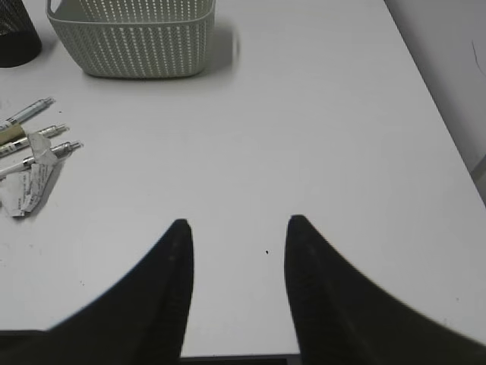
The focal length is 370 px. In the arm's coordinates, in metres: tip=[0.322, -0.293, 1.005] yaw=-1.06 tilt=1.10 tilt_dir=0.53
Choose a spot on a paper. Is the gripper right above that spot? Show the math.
Paper: pixel (23, 188)
Where the gripper would land: below the picture
Error right in the picture ≈ -0.231 m
Error up in the picture ≈ 0.177 m
Picture right, in the arm's axes = (cos(yaw), sin(yaw)) = (cos(-1.06), sin(-1.06)) = (0.489, -0.872)
Picture up, in the arm's axes = (-sin(yaw), cos(yaw)) = (0.872, 0.489)
Move = error right × picture right + error up × picture up = -0.231 × (0.489, -0.872) + 0.177 × (0.872, 0.489) = (0.041, 0.288) m
New position = tip + move = (0.322, -0.293) + (0.041, 0.288) = (0.363, -0.005) m
Distance to move = √(0.041² + 0.288²) = 0.291 m
Lined up (within 0.02 m)? 0.291 ≥ 0.02, so no
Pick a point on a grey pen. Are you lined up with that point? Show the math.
Grey pen: pixel (14, 146)
Where the gripper would land: below the picture
Error right in the picture ≈ -0.264 m
Error up in the picture ≈ 0.240 m
Picture right, in the arm's axes = (cos(yaw), sin(yaw)) = (cos(-1.06), sin(-1.06)) = (0.489, -0.872)
Picture up, in the arm's axes = (-sin(yaw), cos(yaw)) = (0.872, 0.489)
Move = error right × picture right + error up × picture up = -0.264 × (0.489, -0.872) + 0.240 × (0.872, 0.489) = (0.080, 0.348) m
New position = tip + move = (0.322, -0.293) + (0.080, 0.348) = (0.402, 0.055) m
Distance to move = √(0.080² + 0.348²) = 0.357 m
Lined up (within 0.02 m)? 0.357 ≥ 0.02, so no
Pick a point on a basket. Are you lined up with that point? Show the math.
Basket: pixel (115, 38)
Where the gripper would land: below the picture
Error right in the picture ≈ -0.151 m
Error up in the picture ≈ 0.353 m
Picture right, in the arm's axes = (cos(yaw), sin(yaw)) = (cos(-1.06), sin(-1.06)) = (0.489, -0.872)
Picture up, in the arm's axes = (-sin(yaw), cos(yaw)) = (0.872, 0.489)
Move = error right × picture right + error up × picture up = -0.151 × (0.489, -0.872) + 0.353 × (0.872, 0.489) = (0.234, 0.304) m
New position = tip + move = (0.322, -0.293) + (0.234, 0.304) = (0.556, 0.011) m
Distance to move = √(0.234² + 0.304²) = 0.384 m
Lined up (within 0.02 m)? 0.384 ≥ 0.02, so no
